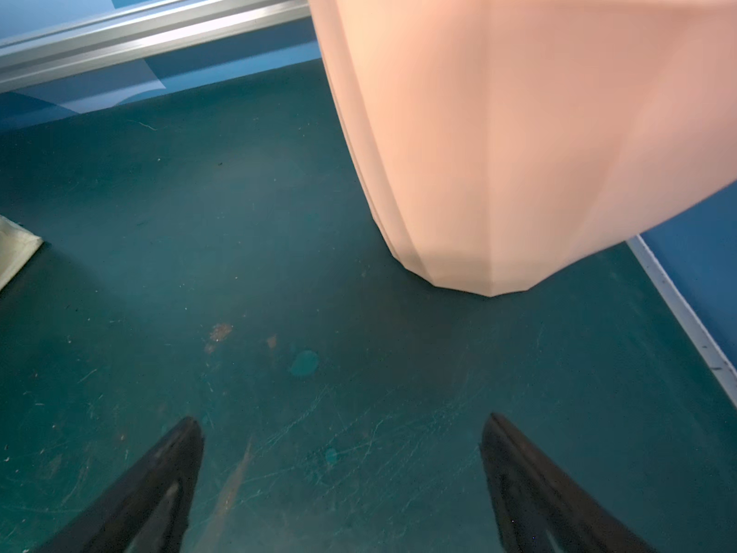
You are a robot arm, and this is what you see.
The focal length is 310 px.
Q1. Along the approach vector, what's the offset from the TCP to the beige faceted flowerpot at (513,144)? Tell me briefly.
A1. It's 0.036 meters.

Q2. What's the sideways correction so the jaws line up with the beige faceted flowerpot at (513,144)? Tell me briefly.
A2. That's 0.053 meters right.

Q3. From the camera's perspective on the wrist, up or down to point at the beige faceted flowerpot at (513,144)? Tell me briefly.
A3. Up, in the image.

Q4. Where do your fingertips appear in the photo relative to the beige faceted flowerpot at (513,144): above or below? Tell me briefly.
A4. In the photo, the fingertips are below the beige faceted flowerpot at (513,144).

